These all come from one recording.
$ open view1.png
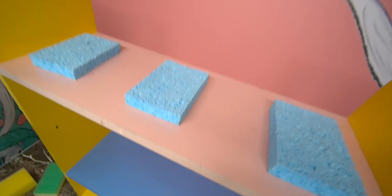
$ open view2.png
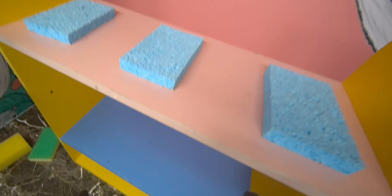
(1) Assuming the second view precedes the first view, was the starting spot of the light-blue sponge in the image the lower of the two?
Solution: no
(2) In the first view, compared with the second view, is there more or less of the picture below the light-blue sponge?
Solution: less
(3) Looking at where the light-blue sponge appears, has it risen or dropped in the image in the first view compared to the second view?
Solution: dropped
